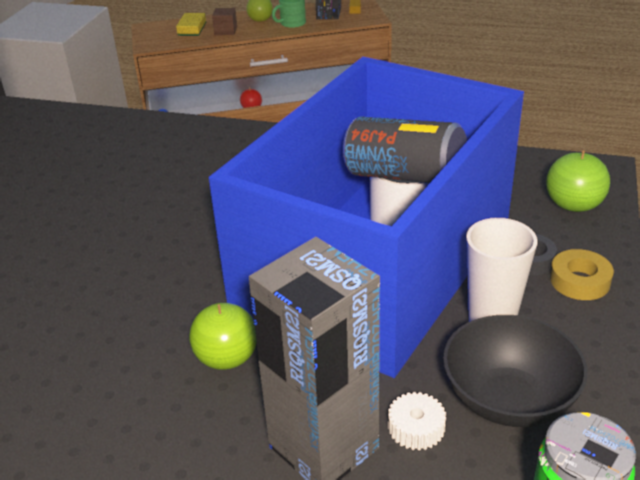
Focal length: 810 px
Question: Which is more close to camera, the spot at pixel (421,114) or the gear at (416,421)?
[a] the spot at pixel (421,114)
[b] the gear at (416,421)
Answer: b

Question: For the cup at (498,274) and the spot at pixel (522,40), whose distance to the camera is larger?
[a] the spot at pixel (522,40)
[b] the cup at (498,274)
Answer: a

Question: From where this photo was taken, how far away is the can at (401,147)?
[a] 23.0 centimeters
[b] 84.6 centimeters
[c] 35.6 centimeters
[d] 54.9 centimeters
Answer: b

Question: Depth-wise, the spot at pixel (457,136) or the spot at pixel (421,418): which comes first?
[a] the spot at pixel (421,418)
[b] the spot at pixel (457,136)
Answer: a

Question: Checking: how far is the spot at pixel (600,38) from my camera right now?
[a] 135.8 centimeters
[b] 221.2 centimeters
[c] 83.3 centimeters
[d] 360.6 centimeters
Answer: d

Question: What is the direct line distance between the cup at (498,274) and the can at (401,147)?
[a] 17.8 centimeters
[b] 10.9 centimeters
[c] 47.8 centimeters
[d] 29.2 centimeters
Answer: a

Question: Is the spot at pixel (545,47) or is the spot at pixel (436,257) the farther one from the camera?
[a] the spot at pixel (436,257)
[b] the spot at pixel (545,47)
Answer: b

